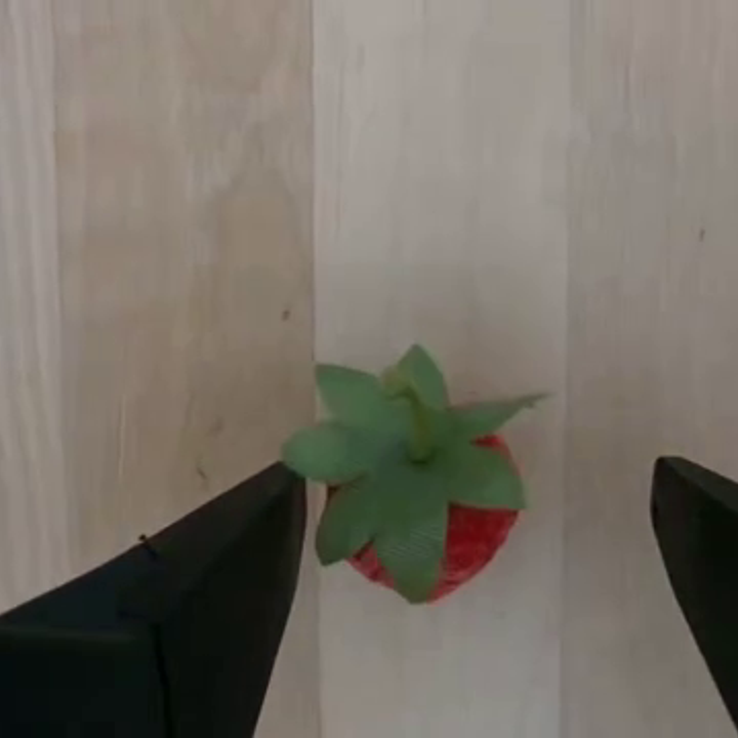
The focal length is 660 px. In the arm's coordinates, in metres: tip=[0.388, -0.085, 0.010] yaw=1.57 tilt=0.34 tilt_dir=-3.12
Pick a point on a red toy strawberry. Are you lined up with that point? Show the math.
Red toy strawberry: at (421, 488)
Going straight down, the gripper lands at: (476, 484)
Gap right in the picture ≈ -0.010 m
Gap up in the picture ≈ 0.000 m
Picture right, in the arm's axes = (cos(yaw), sin(yaw)) = (cos(1.57), sin(1.57)) = (0.001, 1.000)
Picture up, in the arm's axes = (-sin(yaw), cos(yaw)) = (-1.000, 0.001)
Move = gap right × picture right + gap up × picture up = -0.010 × (0.001, 1.000) + 0.000 × (-1.000, 0.001) = (0.000, -0.010) m
Goal = tip + move = (0.388, -0.085) + (0.000, -0.010) = (0.388, -0.095) m
Length of the move = √(0.000² + (-0.010)²) = 0.010 m
Lined up (within 0.02 m)? 0.010 < 0.02, so yes
